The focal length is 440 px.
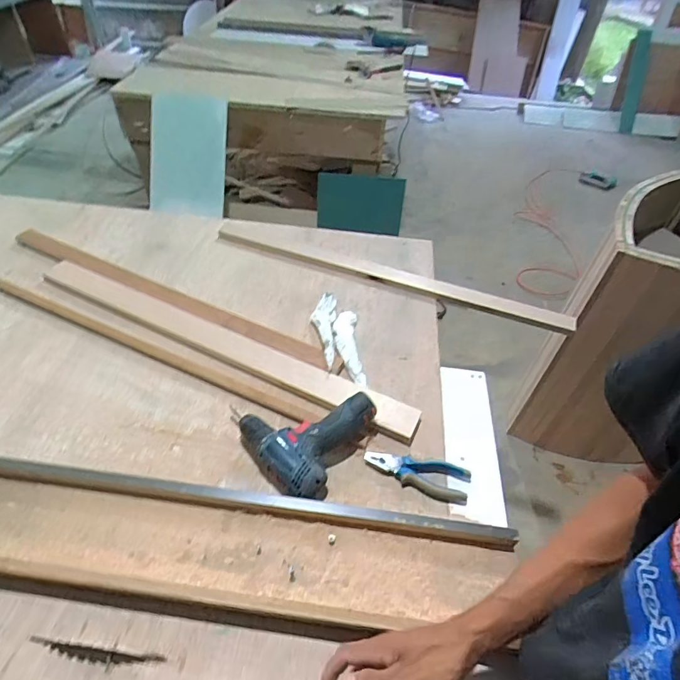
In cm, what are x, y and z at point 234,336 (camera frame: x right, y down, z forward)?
(-20.0, -0.7, 84.3)

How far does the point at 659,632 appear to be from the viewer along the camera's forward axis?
25.4cm

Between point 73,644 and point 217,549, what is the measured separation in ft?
0.59

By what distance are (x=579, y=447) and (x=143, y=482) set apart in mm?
1461

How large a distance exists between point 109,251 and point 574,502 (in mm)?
1568

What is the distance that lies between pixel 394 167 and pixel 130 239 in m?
1.42

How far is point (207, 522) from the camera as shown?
603 mm

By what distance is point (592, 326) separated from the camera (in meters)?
1.27

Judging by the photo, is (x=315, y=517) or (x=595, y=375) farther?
(x=595, y=375)

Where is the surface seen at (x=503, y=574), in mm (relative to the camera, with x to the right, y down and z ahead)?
(214, 307, 579)

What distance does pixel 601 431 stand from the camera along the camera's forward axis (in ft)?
4.92

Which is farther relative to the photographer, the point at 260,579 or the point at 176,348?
the point at 176,348

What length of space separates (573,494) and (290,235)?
124.9 cm

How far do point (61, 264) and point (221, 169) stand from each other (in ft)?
3.59

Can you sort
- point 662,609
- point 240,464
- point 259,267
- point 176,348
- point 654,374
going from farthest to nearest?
point 259,267, point 176,348, point 240,464, point 654,374, point 662,609

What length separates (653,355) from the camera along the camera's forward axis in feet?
1.27

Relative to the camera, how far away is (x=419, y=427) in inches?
28.75

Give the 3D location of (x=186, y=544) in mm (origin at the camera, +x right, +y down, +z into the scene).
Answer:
(-202, 270, 583)

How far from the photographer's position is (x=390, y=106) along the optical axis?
1704 millimetres

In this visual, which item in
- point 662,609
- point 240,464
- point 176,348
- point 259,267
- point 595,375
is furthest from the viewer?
point 595,375

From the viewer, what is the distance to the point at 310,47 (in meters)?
2.04

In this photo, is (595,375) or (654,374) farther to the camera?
(595,375)

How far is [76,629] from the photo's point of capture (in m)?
0.52
